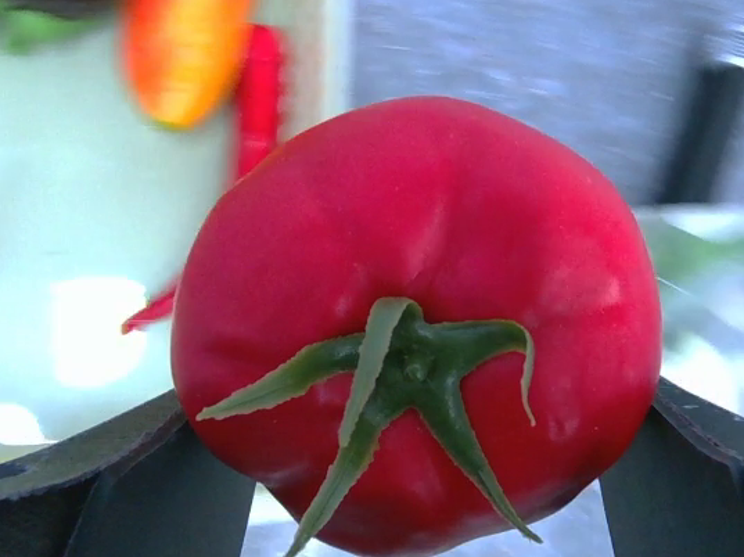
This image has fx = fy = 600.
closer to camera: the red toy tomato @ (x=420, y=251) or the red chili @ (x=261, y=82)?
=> The red toy tomato sits closer.
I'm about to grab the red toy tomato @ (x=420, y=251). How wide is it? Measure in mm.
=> Maybe 74 millimetres.
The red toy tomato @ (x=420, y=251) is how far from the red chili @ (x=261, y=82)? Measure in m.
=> Best guess: 0.225 metres.
